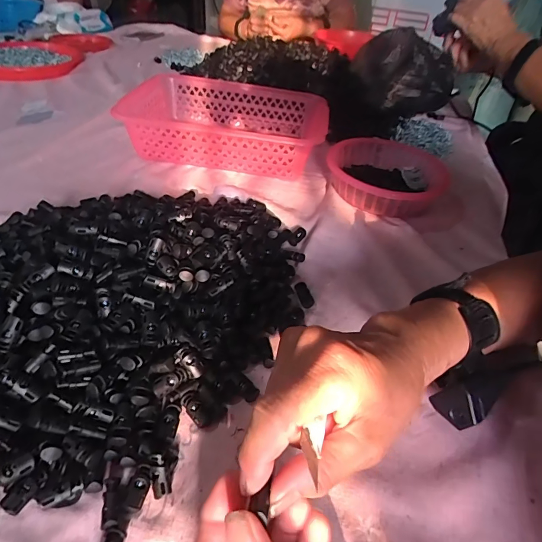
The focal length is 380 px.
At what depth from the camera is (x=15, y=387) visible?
10.24 inches

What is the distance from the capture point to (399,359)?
0.233 meters

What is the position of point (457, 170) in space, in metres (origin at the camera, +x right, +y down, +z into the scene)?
(0.309, -0.168, 0.636)

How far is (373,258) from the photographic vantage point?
17.97 inches

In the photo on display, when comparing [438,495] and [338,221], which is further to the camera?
[338,221]

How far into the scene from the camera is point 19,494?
0.238 metres

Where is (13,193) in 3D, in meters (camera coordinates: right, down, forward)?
(-0.334, -0.101, 0.496)

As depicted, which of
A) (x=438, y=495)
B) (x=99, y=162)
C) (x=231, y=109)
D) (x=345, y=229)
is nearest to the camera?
(x=438, y=495)

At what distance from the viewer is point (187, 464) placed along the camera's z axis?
0.266 metres

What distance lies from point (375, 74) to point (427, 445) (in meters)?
0.642

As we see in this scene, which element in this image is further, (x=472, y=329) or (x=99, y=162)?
(x=99, y=162)

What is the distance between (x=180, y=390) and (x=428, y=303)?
0.203m

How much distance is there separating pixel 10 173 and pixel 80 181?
98 millimetres

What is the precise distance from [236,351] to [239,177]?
1.075 feet

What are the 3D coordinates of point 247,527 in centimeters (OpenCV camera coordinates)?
(-1.1, 11.6, 17.3)

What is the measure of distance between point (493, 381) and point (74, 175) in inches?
21.90

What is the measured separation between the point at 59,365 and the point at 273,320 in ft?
0.573

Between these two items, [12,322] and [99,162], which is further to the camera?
[99,162]

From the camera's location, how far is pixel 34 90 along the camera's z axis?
2.432 ft

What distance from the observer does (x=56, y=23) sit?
1067 mm

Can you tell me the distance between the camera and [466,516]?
0.837 feet

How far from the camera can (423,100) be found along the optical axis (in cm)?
68.9

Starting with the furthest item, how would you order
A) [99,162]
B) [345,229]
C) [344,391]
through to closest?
[99,162]
[345,229]
[344,391]
